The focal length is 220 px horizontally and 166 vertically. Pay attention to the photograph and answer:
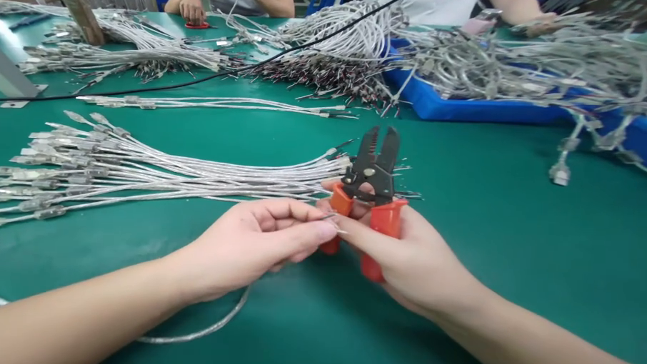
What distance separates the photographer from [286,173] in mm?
314

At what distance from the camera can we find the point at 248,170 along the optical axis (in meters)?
0.302

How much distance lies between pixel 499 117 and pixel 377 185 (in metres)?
0.437

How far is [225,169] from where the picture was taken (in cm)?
28.7

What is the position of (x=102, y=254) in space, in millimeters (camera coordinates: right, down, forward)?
(-239, 116, 198)

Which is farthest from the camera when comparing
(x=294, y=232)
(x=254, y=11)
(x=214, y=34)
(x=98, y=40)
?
(x=254, y=11)

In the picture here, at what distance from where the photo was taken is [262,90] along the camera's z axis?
0.465 m

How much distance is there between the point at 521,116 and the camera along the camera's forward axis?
1.742ft

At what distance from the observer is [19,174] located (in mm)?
165

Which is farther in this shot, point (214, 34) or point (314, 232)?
point (214, 34)

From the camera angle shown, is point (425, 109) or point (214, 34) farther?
point (214, 34)

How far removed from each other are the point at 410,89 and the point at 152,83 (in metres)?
0.559

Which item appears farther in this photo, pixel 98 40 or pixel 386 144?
pixel 98 40

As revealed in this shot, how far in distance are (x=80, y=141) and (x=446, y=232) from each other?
585 mm

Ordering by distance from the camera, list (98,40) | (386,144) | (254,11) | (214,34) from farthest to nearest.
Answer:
(254,11) > (214,34) > (98,40) > (386,144)

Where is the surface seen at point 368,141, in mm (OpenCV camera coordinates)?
(34, -45, 205)

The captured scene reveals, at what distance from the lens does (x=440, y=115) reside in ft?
1.689

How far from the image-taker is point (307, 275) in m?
0.262

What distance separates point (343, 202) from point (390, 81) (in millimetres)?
504

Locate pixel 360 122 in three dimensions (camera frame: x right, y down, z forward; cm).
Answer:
(6.6, -15.3, 46.8)

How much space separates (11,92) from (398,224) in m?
0.637

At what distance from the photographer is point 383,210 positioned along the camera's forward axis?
0.673 feet

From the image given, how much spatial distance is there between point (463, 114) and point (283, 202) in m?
0.461
